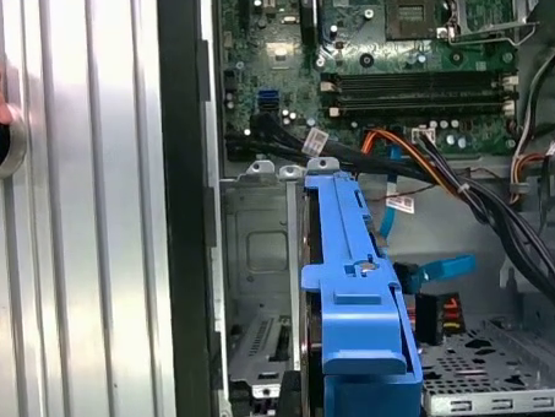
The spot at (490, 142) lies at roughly 39.4 centimeters from the camera.
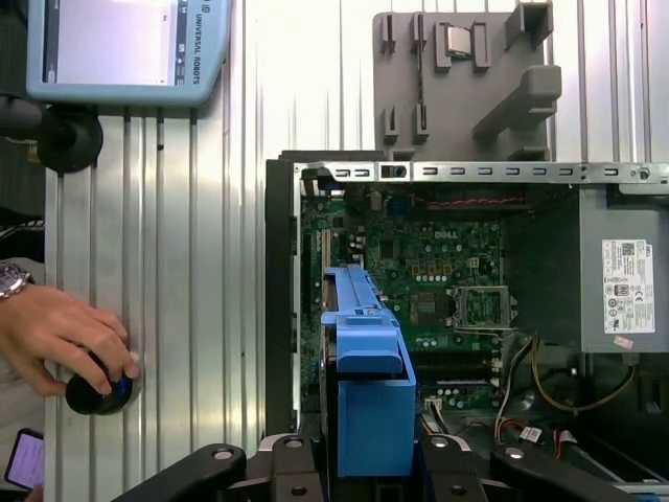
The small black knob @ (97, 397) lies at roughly 43.9 centimeters from the camera.
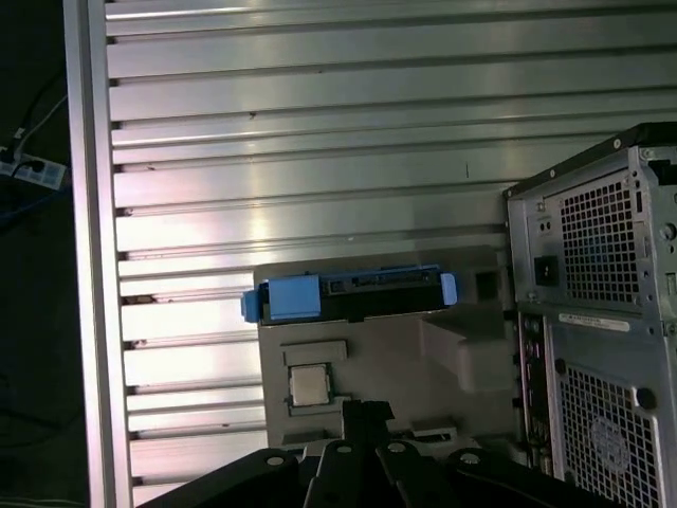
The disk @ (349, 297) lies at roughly 22.3 centimeters from the camera.
